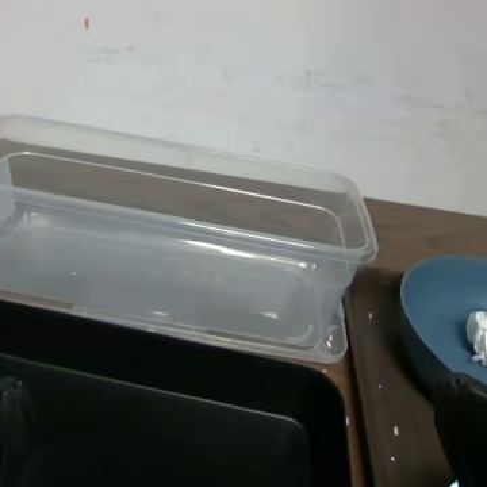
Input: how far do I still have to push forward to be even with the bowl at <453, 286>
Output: 27.1 centimetres forward.
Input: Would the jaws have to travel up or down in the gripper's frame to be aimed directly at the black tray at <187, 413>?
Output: Move the gripper down.
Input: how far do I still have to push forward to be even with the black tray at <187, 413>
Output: 13.3 centimetres forward.
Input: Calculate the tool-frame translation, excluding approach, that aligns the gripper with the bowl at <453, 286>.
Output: It's 20.3 centimetres to the right and 13.7 centimetres down in the gripper's frame.
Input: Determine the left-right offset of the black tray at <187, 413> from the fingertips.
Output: My estimate is 2.7 centimetres to the left.
